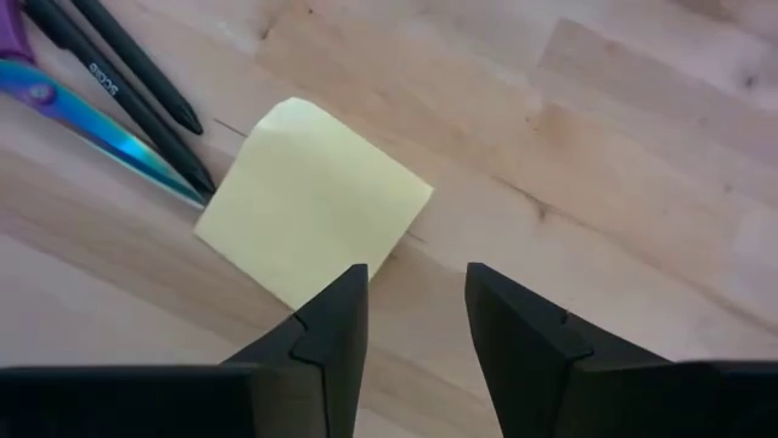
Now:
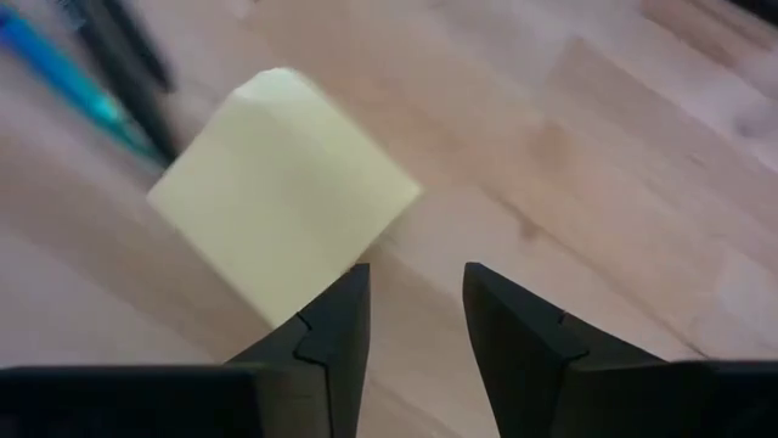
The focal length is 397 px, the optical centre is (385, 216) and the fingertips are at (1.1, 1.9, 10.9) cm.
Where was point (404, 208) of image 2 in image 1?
[421, 209]
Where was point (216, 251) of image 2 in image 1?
[259, 269]
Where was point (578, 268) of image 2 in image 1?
[592, 240]
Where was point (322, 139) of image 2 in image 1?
[340, 156]
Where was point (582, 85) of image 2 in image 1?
[578, 65]
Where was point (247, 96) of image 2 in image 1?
[269, 128]
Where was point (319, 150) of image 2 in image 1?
[338, 167]
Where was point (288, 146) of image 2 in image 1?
[311, 167]
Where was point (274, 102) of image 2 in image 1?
[293, 130]
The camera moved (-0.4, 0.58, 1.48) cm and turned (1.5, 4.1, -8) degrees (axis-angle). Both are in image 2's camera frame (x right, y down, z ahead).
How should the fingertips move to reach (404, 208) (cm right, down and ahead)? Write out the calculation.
Same point in image 1: (421, 209)
Lens distortion: small
Corrected for the turn = (421, 209) rotated by (-1.5, -4.1, 8) degrees = (392, 222)
Shift in y = 222 - 208 = 14 px
Pixels from centre = 222 - 216 = 6 px
Depth = (focal length * move down - pixels from centre * move ahead) / shift = (397 * 0.58 - 6 * 1.48) / 14 = (230.26 - 8.88) / 14 = 221.38 / 14 = 15.8 cm
Right of the camera = (x - centre x) * depth / focal length = (404 - 385) * 15.8 / 397 = 0.8 cm
Down from the camera = (y - centre y) * depth / focal length = (208 - 216) * 15.8 / 397 = -0.3 cm
Offset = (right, down, depth) - fingertips = (0.8, -0.3, 15.8) - (1.1, 1.9, 10.9) = (-0.3, -2.2, 4.9) cm
If I closed now, would that point be between the fingertips? no
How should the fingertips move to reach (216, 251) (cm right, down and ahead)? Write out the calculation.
Same point in image 1: (259, 269)
Lens distortion: small
Corrected for the turn = (259, 269) rotated by (-1.5, -4.1, 8) degrees = (219, 260)
Shift in y = 260 - 251 = 9 px, too small to triangulate
Depth by eye ≈ 15.8 cm
Right of the camera = (x - centre x) * depth / focal length = (216 - 385) * 15.8 / 397 = -6.7 cm
Down from the camera = (y - centre y) * depth / focal length = (251 - 216) * 15.8 / 397 = 1.4 cm
Offset = (right, down, depth) - fingertips = (-6.7, 1.4, 15.8) - (1.1, 1.9, 10.9) = (-7.8, -0.5, 4.9) cm
If I closed now, would that point be between the fingertips? no
